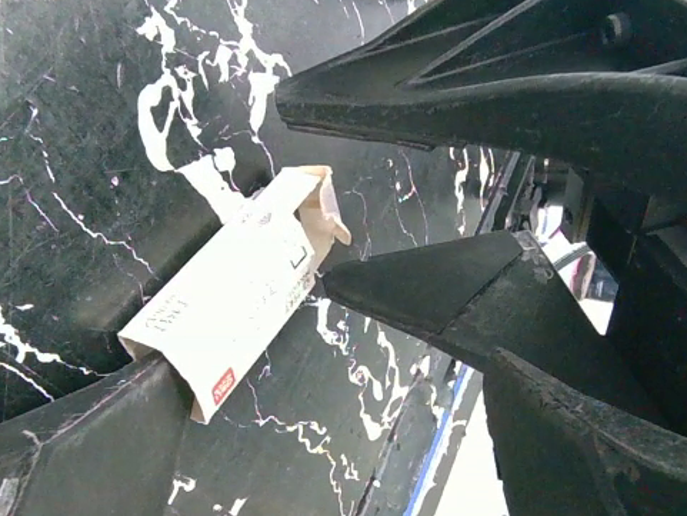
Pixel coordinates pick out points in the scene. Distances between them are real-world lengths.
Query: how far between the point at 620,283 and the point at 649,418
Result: roughly 1.4 inches
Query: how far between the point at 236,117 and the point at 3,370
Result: roughly 3.4 inches
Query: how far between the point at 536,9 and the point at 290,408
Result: roughly 5.8 inches
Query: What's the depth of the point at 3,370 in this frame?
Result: roughly 4.3 inches
